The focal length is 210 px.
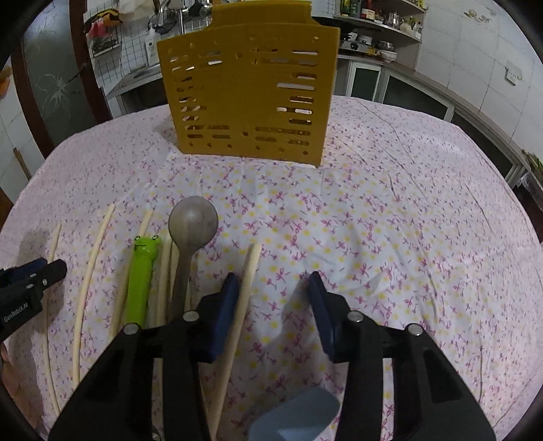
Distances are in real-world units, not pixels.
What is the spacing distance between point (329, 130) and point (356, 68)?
3.672 feet

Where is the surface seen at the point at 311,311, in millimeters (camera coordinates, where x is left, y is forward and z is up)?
(-23, 113, -52)

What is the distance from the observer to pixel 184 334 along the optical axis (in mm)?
65

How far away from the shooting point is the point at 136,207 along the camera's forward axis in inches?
6.29

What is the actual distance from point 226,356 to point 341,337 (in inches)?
2.65

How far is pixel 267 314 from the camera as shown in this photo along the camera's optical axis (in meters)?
0.113

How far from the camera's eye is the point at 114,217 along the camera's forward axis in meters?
0.153

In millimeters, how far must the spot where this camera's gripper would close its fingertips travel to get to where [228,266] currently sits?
31

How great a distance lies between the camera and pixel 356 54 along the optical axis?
0.867 metres

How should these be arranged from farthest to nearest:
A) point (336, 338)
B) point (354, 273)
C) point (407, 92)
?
point (407, 92), point (354, 273), point (336, 338)

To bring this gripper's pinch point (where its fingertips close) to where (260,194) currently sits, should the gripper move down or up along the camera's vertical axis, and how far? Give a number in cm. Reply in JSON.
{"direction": "up", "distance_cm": 5.9}

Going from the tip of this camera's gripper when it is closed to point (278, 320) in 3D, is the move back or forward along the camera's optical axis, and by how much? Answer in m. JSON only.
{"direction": "back", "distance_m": 0.019}

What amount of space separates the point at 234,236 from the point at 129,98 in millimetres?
873

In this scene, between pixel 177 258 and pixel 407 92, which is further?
pixel 407 92

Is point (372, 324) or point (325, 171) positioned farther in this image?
point (325, 171)

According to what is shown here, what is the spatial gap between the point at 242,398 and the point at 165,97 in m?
0.995

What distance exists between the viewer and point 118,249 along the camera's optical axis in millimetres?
135

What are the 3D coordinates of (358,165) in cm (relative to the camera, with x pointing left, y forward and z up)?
(-8.7, 19.3, 5.8)

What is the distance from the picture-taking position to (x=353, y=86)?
39.52 inches

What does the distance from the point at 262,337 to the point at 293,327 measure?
1.8 cm

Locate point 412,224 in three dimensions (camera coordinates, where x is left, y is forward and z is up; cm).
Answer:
(-12.0, 15.0, -0.1)

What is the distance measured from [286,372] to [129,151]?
28.9cm

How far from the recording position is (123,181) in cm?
18.1

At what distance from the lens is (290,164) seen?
190 mm

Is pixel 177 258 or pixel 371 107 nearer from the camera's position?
pixel 177 258

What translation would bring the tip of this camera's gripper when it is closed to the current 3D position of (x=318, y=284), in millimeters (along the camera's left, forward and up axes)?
(-23, -25, 4)

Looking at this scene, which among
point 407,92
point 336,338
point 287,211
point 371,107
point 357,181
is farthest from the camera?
point 407,92
